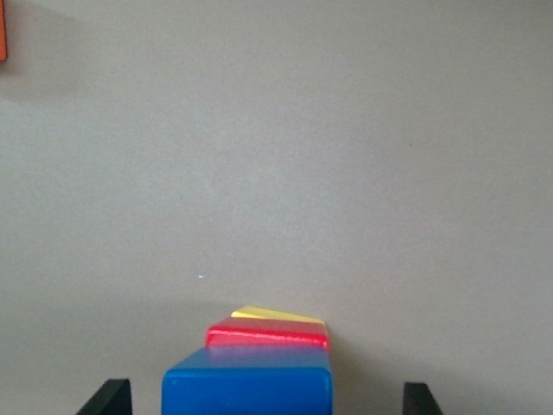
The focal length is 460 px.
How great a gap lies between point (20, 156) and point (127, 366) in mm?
152

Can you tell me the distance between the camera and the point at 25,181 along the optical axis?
1.005 ft

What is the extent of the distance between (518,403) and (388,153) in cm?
17.0

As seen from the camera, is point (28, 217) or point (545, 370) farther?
point (28, 217)

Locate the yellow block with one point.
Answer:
(273, 315)

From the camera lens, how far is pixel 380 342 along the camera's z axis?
0.274 meters

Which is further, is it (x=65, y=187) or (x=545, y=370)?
(x=65, y=187)

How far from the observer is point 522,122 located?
0.936 ft

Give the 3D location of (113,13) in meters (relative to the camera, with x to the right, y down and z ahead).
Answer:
(-0.108, -0.129, 0.318)

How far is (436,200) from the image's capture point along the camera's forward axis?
283 mm

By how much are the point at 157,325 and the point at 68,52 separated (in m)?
0.189

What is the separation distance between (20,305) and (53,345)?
33mm

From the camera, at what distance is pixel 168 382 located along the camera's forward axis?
14.6 centimetres

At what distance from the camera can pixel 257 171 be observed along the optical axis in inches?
11.60

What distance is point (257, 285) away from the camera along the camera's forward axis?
28.5cm

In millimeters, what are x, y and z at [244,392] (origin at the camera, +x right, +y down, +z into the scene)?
(-10, 58, 143)

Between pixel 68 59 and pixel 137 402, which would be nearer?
pixel 137 402

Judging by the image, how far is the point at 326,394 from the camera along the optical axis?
5.55 inches
